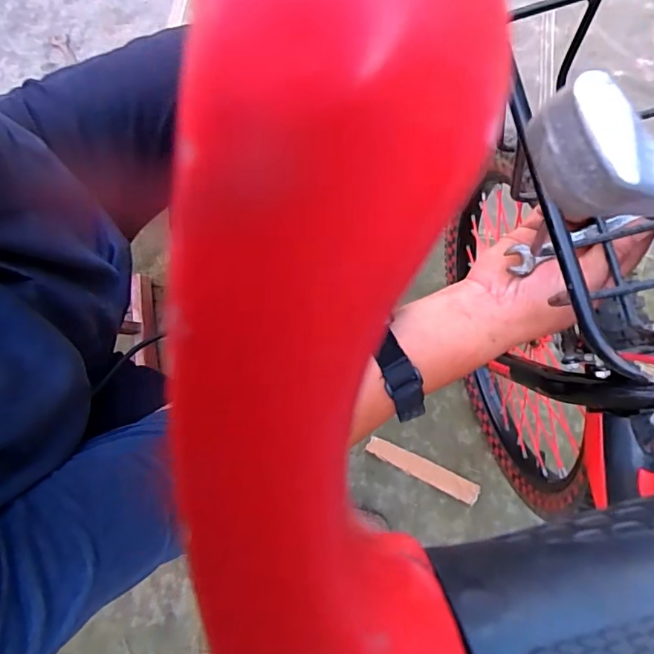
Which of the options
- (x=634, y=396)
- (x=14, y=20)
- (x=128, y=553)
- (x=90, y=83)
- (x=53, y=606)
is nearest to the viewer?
(x=53, y=606)

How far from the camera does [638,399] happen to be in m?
0.370

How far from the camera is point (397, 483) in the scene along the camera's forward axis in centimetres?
83.8

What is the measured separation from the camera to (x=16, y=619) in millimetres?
213

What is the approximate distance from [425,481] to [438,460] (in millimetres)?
42

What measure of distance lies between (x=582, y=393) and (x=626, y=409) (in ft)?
0.109

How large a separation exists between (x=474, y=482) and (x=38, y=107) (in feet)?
2.651

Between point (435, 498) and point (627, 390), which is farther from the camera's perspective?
point (435, 498)

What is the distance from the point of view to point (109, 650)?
75.3 cm

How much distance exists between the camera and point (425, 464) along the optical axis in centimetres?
84.4

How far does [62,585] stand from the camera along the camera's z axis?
218 millimetres

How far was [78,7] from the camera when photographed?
3.704 ft

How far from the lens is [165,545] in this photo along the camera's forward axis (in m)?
0.263

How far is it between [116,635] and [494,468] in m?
0.668

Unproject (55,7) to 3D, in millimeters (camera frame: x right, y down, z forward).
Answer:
(-634, -745, 1125)

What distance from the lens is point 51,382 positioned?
10.33 inches

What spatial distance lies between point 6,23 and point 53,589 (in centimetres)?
135.4

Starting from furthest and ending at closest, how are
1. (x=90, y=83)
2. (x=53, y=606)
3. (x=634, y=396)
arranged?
(x=90, y=83)
(x=634, y=396)
(x=53, y=606)

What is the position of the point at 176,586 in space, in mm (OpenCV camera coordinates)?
(-239, 412, 764)

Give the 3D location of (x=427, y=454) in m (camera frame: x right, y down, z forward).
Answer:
(0.178, 0.225, 0.850)

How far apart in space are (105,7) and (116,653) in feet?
4.373

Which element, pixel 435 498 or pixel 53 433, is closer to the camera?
pixel 53 433

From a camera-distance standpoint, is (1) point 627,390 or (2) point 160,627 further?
(2) point 160,627
